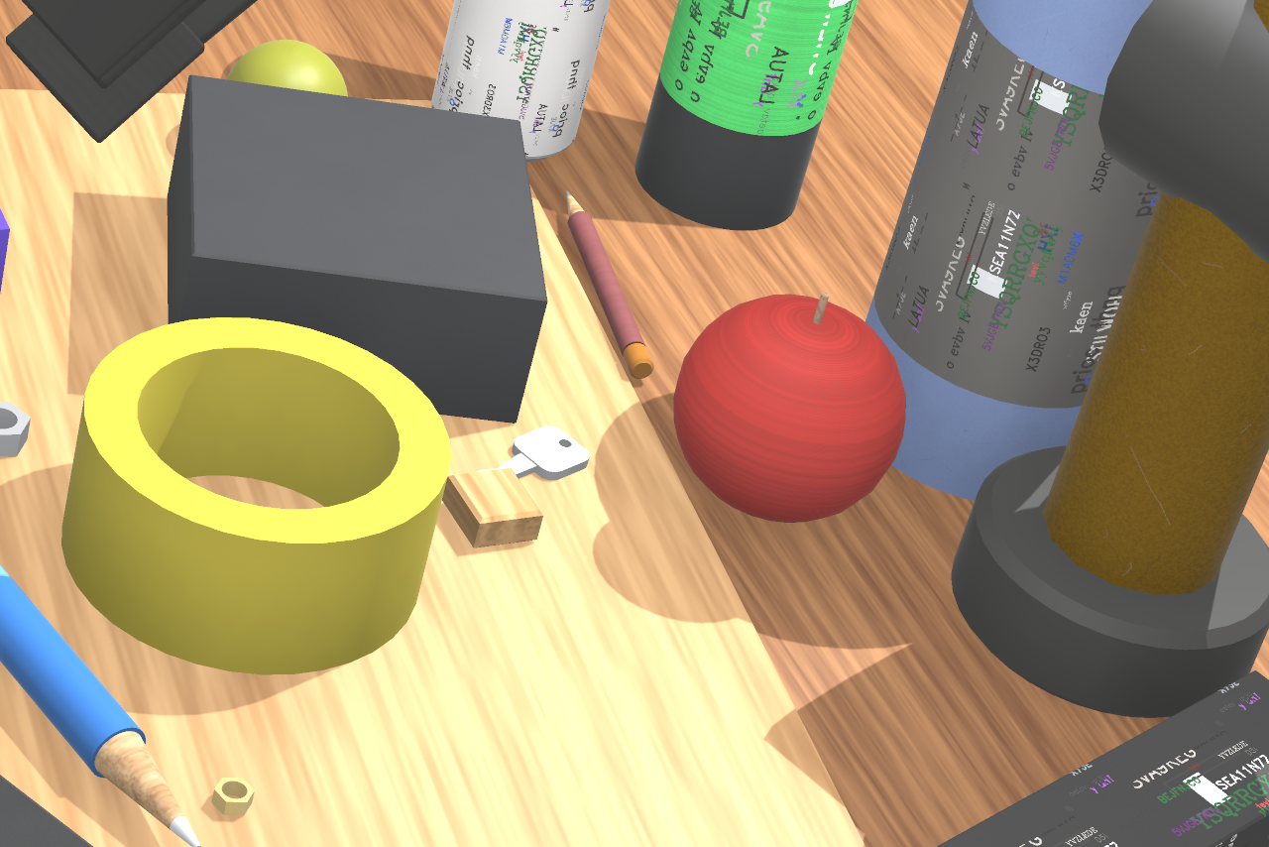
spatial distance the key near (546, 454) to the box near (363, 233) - 9.0 cm
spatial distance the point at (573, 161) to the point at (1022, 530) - 26.3 cm
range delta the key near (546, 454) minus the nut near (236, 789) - 15.4 cm
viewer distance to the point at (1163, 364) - 103.9 cm
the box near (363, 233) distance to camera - 111.2 cm
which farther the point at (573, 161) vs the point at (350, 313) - the point at (573, 161)
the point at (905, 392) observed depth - 115.2 cm
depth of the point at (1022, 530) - 109.2 cm
